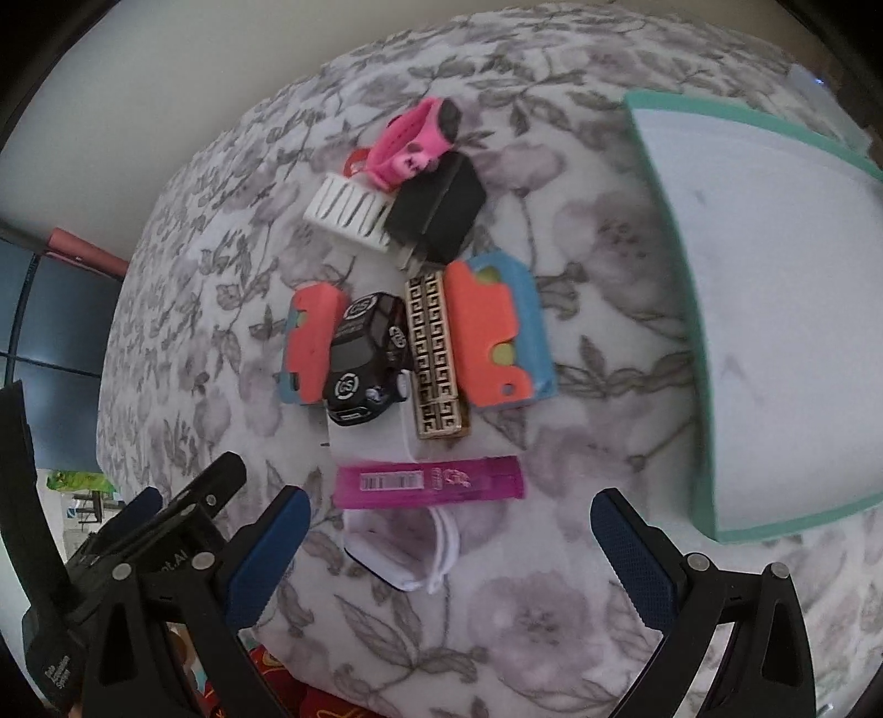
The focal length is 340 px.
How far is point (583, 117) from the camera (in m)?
0.153
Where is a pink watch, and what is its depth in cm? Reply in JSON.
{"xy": [409, 148], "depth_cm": 12.4}
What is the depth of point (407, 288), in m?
0.161
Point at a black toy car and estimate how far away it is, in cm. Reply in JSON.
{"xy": [369, 345], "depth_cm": 13.4}
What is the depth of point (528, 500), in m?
0.141
